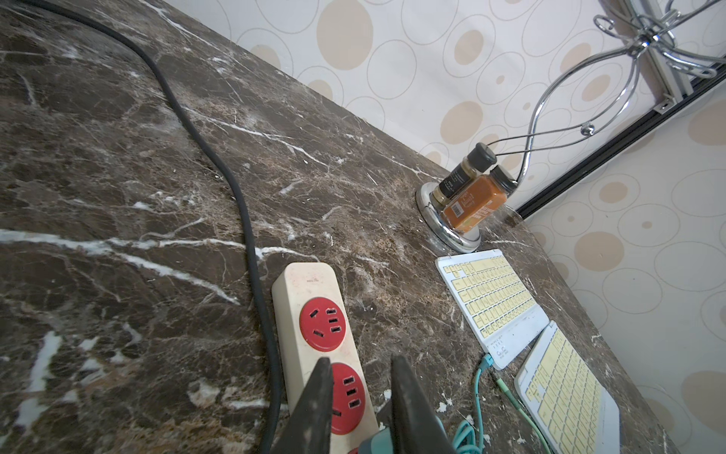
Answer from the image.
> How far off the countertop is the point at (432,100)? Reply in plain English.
Its height is 96 mm.
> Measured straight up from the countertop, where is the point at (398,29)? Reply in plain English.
Its height is 154 mm.
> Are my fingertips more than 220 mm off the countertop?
No.
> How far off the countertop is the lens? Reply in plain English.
It's 194 mm up.
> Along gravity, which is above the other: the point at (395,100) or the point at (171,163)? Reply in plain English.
The point at (395,100) is higher.
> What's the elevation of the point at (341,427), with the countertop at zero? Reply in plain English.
It's 30 mm up.
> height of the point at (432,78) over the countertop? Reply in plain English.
Its height is 129 mm.
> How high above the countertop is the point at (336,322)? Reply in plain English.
Its height is 29 mm.
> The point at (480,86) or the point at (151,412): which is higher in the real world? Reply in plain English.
It's the point at (480,86).
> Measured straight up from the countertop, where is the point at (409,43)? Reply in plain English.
Its height is 148 mm.
